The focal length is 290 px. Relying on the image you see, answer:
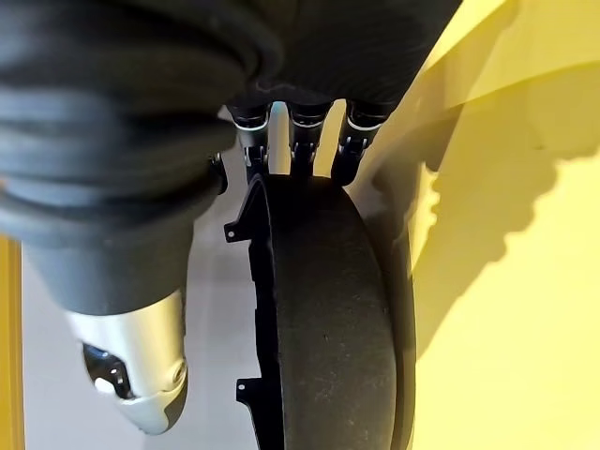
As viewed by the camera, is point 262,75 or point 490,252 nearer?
point 262,75

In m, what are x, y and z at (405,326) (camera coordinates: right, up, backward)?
(0.064, -0.047, -0.160)

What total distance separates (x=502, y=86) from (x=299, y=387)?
0.137 m

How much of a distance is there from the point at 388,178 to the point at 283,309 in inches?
4.32

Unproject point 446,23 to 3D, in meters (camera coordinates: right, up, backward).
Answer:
(0.038, 0.051, -0.070)

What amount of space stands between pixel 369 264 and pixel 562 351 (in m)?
0.071

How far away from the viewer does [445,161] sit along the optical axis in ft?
0.448

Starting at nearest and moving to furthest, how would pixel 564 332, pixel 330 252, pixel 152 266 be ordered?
pixel 152 266 → pixel 564 332 → pixel 330 252

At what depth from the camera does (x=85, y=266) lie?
0.197ft

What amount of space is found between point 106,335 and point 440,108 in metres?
0.161

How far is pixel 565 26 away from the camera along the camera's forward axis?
0.295 feet

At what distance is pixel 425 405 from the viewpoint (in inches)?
5.69

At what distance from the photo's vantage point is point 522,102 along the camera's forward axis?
0.103 meters

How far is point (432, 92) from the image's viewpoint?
146 mm

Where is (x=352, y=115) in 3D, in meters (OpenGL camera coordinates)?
(0.027, 0.051, -0.122)

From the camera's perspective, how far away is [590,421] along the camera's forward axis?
0.268ft

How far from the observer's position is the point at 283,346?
115 millimetres

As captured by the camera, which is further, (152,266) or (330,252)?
(330,252)

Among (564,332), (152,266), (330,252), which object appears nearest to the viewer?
(152,266)

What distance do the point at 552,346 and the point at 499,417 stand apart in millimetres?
36

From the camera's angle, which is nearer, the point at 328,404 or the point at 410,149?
the point at 328,404

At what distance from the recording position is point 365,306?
0.132 metres

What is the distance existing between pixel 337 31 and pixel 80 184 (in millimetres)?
61
